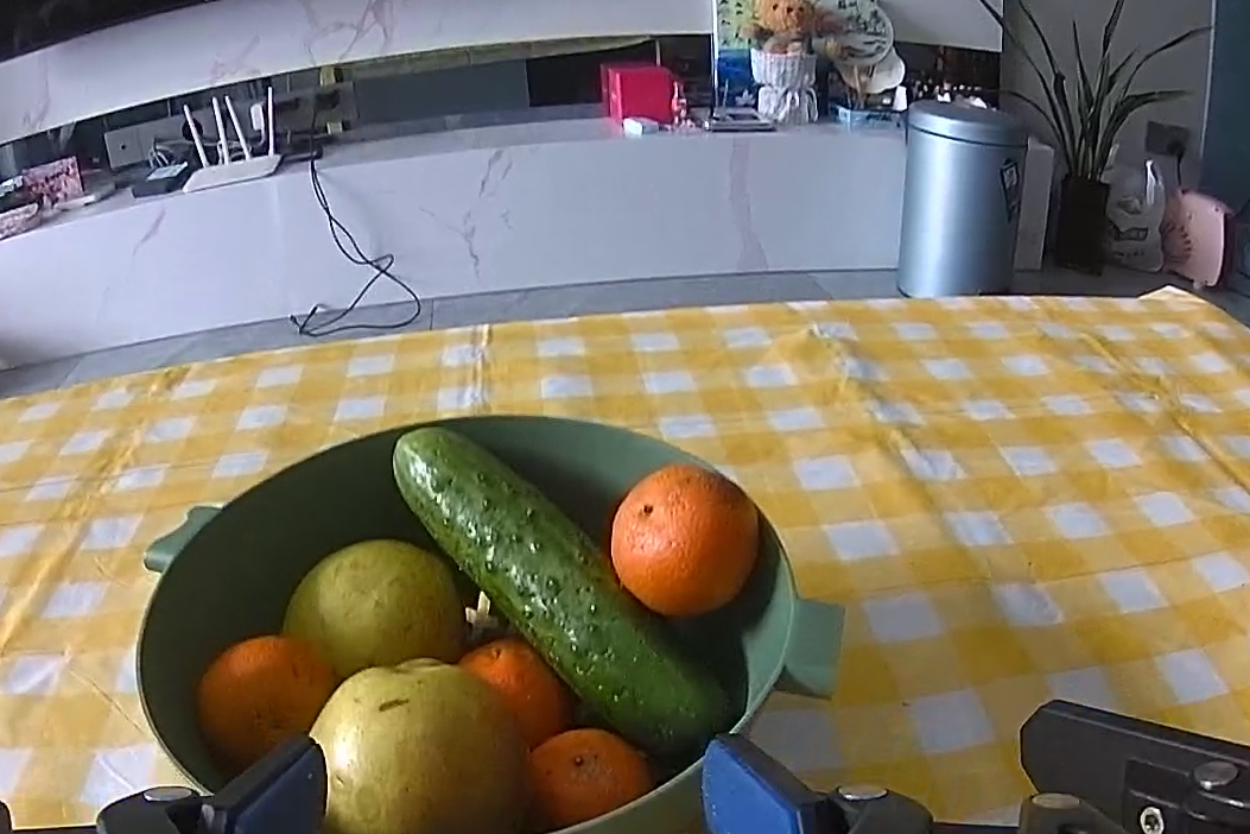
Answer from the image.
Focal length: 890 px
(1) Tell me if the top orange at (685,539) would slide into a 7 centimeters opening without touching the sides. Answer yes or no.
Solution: Yes.
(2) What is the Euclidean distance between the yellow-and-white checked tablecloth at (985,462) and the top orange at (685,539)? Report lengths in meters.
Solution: approx 0.270 meters
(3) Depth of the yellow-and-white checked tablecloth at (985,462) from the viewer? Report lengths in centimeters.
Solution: 42.9 centimeters or so.
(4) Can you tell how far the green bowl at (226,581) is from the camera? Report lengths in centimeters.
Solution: The green bowl at (226,581) sits about 29.8 centimeters away.
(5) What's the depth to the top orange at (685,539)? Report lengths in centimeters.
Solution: It's roughly 25.6 centimeters from the lens.
